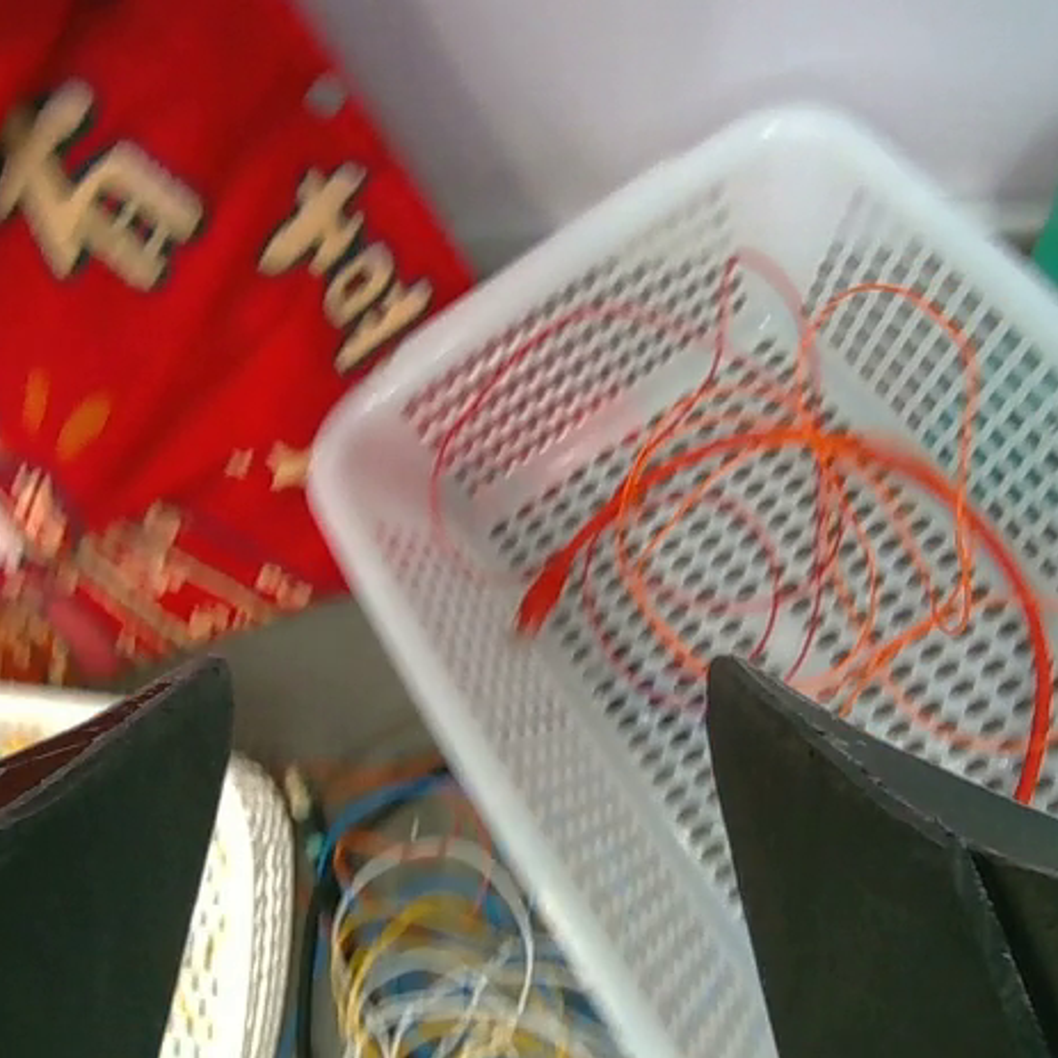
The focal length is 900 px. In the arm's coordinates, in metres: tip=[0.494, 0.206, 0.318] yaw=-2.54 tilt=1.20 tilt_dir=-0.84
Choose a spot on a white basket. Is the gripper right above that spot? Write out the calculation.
White basket: at (590, 782)
Going straight down, the gripper lands at: (666, 780)
Offset right in the image ≈ -0.028 m
Offset up in the image ≈ -0.002 m
Image right, in the arm's axes = (cos(yaw), sin(yaw)) = (cos(-2.54), sin(-2.54)) = (-0.824, -0.566)
Image up, in the arm's axes = (-sin(yaw), cos(yaw)) = (0.566, -0.824)
Move = offset right · image right + offset up · image up = -0.028 · (-0.824, -0.566) + (-0.002) · (0.566, -0.824) = (0.022, 0.017) m
New position = tip + move = (0.494, 0.206) + (0.022, 0.017) = (0.516, 0.223) m
Distance to move = √(0.022² + 0.017²) = 0.028 m
Lined up (within 0.02 m)? 0.028 ≥ 0.02, so no
